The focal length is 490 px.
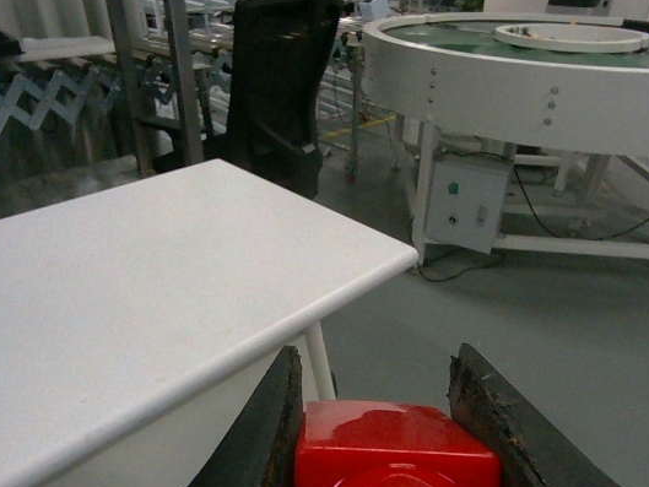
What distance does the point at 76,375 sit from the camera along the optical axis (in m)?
0.460

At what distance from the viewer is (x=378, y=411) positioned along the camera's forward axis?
0.292 ft

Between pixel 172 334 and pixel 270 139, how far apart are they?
109.2cm

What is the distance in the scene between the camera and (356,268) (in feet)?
2.063

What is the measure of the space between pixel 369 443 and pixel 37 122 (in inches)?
73.09

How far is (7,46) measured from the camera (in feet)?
5.297

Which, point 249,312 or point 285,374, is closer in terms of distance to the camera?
point 285,374

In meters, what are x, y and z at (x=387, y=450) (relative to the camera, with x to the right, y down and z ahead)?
(0.009, 0.032, 0.074)

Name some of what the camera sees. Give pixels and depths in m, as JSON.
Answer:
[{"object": "red block", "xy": [396, 470], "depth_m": 0.072}]

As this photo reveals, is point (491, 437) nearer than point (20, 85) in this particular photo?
Yes

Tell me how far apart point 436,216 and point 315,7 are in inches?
33.20

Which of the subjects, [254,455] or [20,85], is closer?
[254,455]

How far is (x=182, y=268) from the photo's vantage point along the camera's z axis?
2.074ft

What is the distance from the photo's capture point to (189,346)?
49.7cm

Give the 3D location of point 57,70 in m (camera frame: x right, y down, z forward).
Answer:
(-0.870, -0.563, 1.626)

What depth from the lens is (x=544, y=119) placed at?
1.486 meters

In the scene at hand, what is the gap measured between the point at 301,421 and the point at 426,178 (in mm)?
1772

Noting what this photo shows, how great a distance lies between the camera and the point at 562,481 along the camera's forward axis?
64 mm
